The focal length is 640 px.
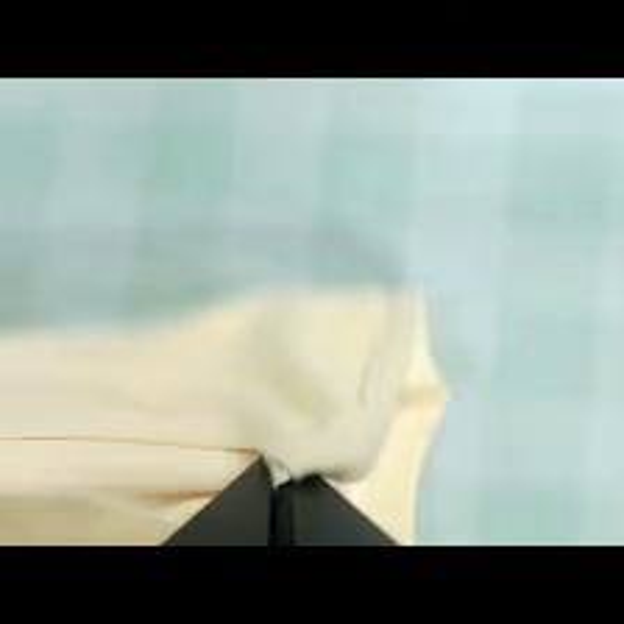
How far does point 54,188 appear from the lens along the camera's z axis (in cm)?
28.4

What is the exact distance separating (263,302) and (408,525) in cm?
10.9

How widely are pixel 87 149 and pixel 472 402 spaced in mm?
200

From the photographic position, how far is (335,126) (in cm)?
27.6

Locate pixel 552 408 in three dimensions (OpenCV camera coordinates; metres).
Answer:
(0.114, 0.025, 0.258)

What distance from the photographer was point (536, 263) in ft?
0.867

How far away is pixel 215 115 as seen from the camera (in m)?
0.282

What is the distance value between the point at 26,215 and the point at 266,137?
112 mm

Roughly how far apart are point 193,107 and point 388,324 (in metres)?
0.129

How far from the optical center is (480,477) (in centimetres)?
25.9

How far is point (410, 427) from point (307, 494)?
0.111 m

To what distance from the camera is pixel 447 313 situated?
0.867 feet

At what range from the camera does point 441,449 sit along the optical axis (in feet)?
0.856

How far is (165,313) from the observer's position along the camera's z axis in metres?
0.274

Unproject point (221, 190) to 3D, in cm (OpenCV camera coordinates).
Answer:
(-2.2, -6.8, 27.8)

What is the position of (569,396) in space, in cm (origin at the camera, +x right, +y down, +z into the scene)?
(12.1, 2.0, 25.8)

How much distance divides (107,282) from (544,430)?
193mm

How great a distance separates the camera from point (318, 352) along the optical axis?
265 mm
